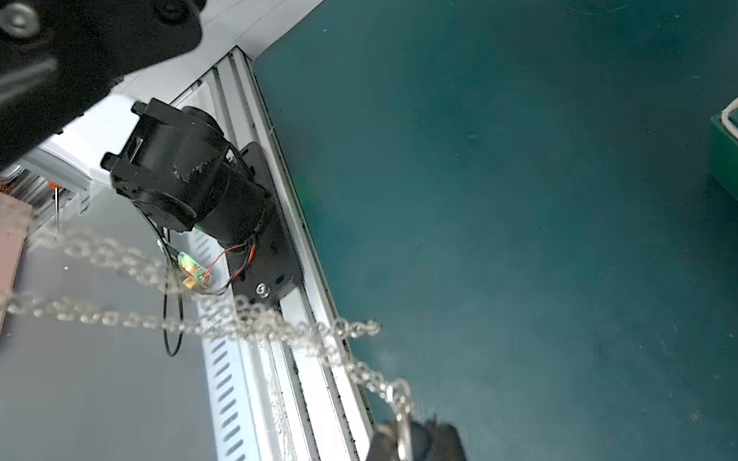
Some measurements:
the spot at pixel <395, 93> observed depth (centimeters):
49.1
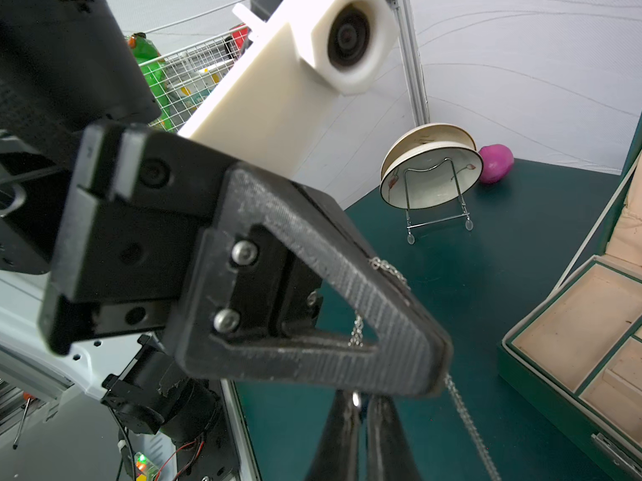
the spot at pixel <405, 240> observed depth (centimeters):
56.5
